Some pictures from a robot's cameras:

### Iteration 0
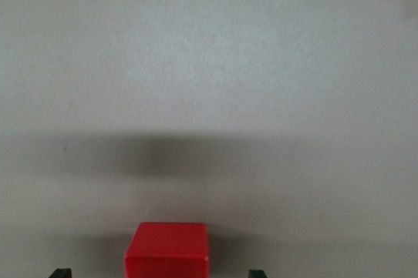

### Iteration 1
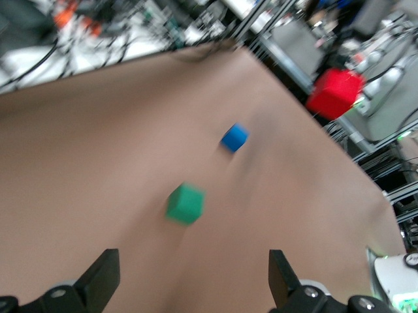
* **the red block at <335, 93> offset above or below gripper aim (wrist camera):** 5.1 inches up
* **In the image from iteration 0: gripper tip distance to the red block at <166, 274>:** 0.3 inches
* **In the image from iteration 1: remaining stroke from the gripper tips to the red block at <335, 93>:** 6.2 inches
